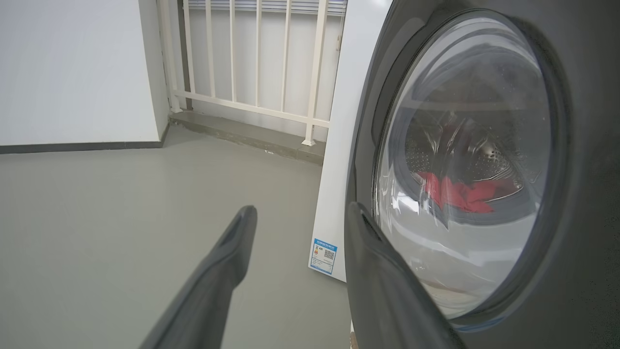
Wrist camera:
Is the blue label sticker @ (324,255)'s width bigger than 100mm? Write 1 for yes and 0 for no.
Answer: 0
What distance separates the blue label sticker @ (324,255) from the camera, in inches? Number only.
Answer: 23.9
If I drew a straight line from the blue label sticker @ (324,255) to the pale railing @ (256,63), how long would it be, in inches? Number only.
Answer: 37.8
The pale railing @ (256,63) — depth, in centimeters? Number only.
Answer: 115.5
